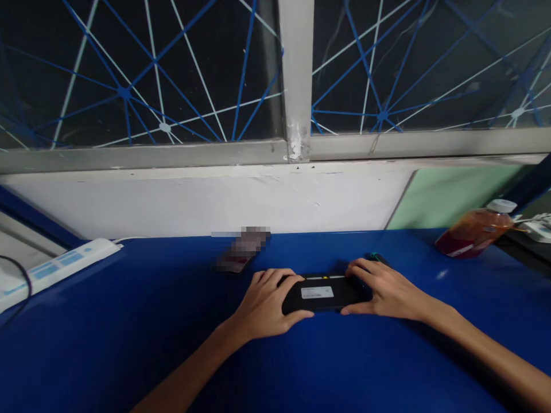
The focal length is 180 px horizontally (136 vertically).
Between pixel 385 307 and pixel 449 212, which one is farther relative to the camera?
pixel 449 212

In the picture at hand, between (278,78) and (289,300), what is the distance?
0.52m

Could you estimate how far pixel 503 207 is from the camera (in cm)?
28.1

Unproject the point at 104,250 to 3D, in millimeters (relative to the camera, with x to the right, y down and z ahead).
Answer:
(-434, 147, 489)

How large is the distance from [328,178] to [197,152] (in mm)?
311

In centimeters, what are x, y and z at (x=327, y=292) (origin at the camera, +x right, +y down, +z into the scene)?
(9.4, 20.5, 31.9)

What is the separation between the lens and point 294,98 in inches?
12.68

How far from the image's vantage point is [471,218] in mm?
319

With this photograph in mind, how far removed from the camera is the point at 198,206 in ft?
1.40

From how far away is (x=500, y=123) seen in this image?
1.224 ft

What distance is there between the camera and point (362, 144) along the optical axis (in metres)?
0.42

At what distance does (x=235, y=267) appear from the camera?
399 mm

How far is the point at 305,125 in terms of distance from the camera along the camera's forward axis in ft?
1.18

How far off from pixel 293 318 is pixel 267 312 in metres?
0.05

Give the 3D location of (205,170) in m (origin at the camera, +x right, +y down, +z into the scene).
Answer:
(-0.161, -0.113, 0.422)

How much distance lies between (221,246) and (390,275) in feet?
1.10

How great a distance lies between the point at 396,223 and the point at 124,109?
730mm

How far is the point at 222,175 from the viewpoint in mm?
383

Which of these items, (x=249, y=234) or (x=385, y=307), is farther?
(x=249, y=234)

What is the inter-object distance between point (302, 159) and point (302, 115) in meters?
0.12
